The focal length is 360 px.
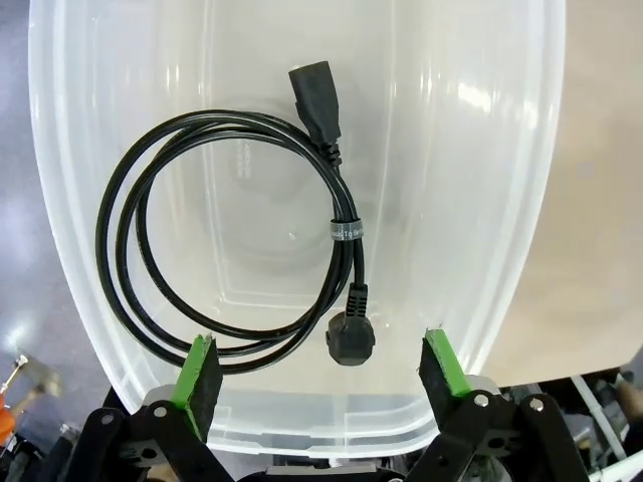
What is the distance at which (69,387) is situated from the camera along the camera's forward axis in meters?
1.737

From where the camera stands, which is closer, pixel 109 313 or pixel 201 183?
pixel 109 313

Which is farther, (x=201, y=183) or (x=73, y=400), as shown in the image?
(x=73, y=400)

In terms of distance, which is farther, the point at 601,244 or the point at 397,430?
the point at 601,244

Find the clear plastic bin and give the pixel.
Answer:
[483,151]

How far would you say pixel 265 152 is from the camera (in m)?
0.231

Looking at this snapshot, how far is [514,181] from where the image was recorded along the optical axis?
5.40 inches

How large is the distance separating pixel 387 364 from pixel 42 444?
11.608 ft

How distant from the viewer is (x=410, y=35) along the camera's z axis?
0.638 ft

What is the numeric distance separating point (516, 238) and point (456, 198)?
0.064 m

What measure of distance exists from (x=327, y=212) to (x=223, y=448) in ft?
0.578

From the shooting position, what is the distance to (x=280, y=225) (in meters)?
0.256

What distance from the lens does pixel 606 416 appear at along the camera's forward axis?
1.862m

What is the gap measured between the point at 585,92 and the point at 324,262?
0.249m

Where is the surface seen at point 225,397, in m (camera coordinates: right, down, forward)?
(-0.068, 0.107, 0.242)

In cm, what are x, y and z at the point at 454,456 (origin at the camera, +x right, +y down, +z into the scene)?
(3.3, 5.1, 7.4)

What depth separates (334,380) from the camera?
0.342m

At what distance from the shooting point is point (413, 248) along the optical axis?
0.882 feet
